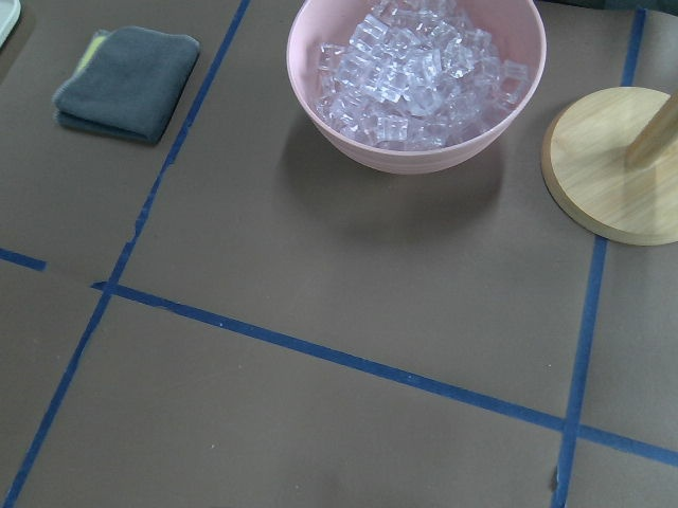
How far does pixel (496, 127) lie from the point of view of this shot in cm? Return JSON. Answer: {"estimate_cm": 35.0}
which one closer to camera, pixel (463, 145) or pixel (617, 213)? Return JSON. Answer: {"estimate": "pixel (463, 145)"}
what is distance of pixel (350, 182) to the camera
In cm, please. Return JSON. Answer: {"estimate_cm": 45.1}
